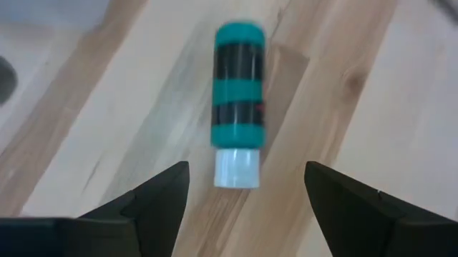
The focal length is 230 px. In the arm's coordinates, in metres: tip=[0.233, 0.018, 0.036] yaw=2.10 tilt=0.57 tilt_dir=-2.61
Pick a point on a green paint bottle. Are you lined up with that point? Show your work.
Green paint bottle: at (238, 121)
Going straight down, the gripper lands at: (248, 172)
Offset right in the picture ≈ -0.006 m
Offset up in the picture ≈ 0.028 m
Picture right, in the arm's axes = (cos(yaw), sin(yaw)) = (cos(2.10), sin(2.10)) = (-0.505, 0.863)
Picture up, in the arm's axes = (-sin(yaw), cos(yaw)) = (-0.863, -0.505)
Move = offset right × picture right + offset up × picture up = -0.006 × (-0.505, 0.863) + 0.028 × (-0.863, -0.505) = (-0.021, -0.019) m
Goal = tip + move = (0.233, 0.018) + (-0.021, -0.019) = (0.212, -0.001) m
Length of the move = √((-0.021)² + (-0.019)²) = 0.028 m
Lined up (within 0.02 m)? 0.028 ≥ 0.02, so no
